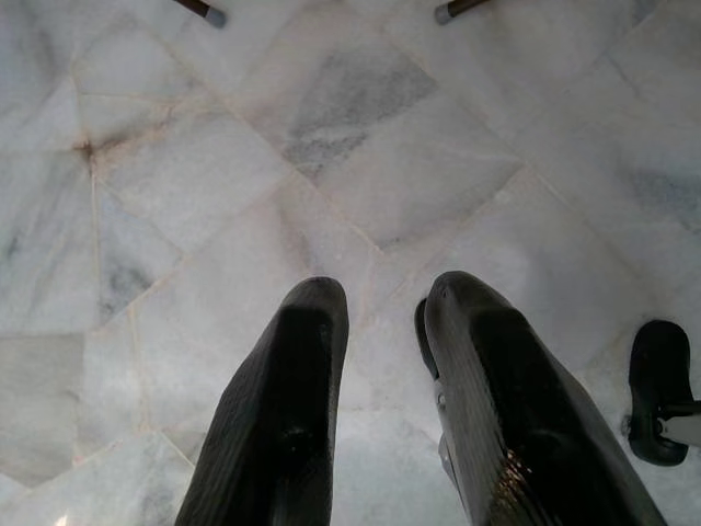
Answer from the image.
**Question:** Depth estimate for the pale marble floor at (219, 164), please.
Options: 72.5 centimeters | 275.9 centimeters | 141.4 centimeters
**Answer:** 72.5 centimeters

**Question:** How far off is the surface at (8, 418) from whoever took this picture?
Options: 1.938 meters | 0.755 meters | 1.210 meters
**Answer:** 0.755 meters

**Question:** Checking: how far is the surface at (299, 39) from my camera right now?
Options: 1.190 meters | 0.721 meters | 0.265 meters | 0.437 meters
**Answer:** 0.721 meters

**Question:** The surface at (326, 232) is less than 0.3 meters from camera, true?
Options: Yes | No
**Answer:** No

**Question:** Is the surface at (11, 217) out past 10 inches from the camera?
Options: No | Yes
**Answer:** Yes

